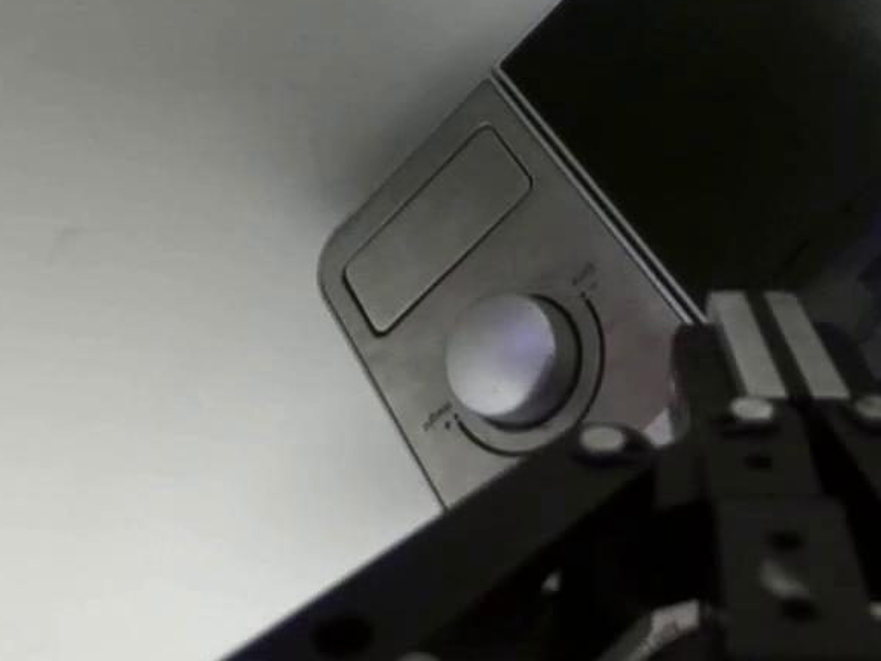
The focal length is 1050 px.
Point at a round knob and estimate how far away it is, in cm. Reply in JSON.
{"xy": [510, 359], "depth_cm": 24.3}
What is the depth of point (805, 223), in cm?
23.2
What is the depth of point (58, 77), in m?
0.23
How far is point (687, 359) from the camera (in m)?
0.15
